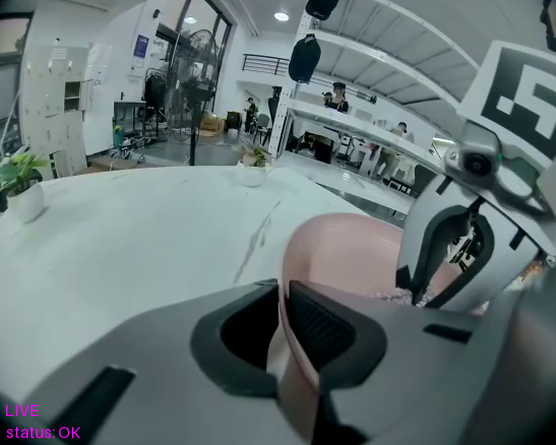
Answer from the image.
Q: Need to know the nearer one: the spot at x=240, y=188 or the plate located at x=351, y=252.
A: The plate located at x=351, y=252
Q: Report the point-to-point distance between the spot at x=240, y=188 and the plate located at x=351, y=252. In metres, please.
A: 0.219m
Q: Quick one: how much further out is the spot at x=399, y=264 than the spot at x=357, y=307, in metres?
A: 0.037m
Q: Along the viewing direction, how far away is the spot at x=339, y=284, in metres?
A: 0.154m
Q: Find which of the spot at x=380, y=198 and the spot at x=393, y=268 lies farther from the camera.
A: The spot at x=380, y=198
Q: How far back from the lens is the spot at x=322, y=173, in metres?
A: 0.950m
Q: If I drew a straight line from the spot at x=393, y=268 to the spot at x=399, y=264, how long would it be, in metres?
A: 0.106m
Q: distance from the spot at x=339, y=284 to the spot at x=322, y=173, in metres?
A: 0.914m
